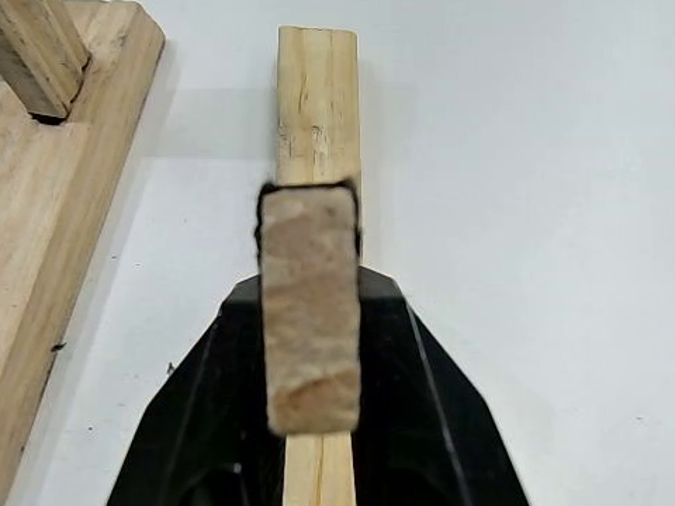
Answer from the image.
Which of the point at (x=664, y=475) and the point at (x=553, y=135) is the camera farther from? It's the point at (x=553, y=135).
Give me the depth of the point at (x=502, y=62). The camera is 19.5 centimeters from the point at (x=502, y=62).
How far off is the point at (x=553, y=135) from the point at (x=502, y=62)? They're about 4.1 centimeters apart.
